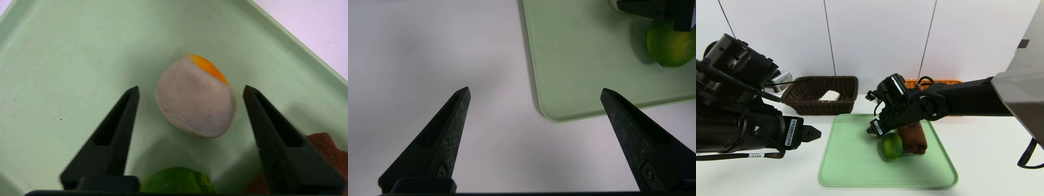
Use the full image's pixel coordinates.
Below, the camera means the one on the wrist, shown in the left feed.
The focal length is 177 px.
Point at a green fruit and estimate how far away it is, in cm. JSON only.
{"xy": [176, 179], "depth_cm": 11.5}
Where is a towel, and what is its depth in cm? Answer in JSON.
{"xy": [326, 144], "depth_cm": 11.3}
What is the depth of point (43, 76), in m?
0.160
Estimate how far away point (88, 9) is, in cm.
15.5
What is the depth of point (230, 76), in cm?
15.0
